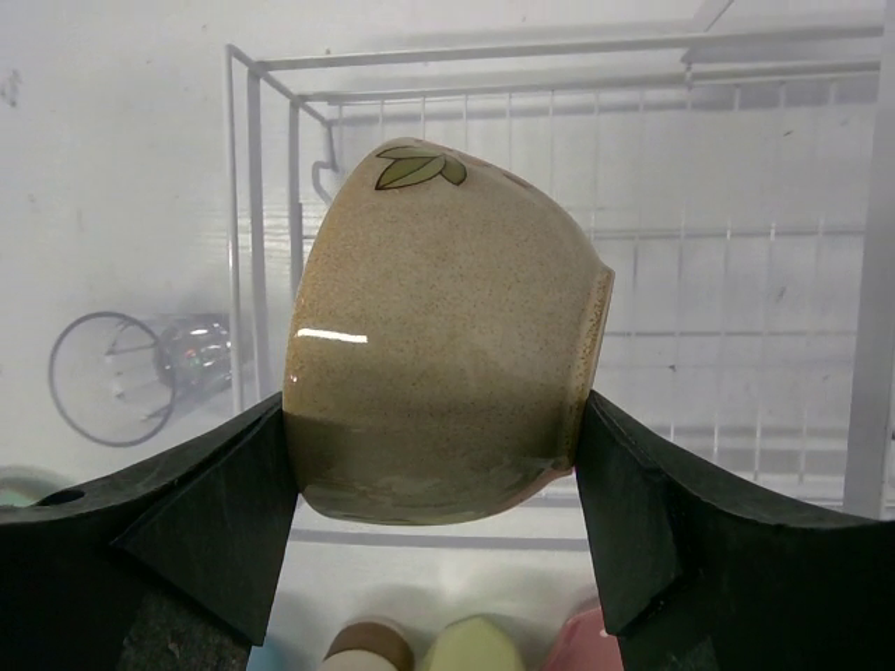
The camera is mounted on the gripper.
Jaw opening for the small tan cup near 445,334 (inches)?
Answer:
I'd estimate 2.7 inches.
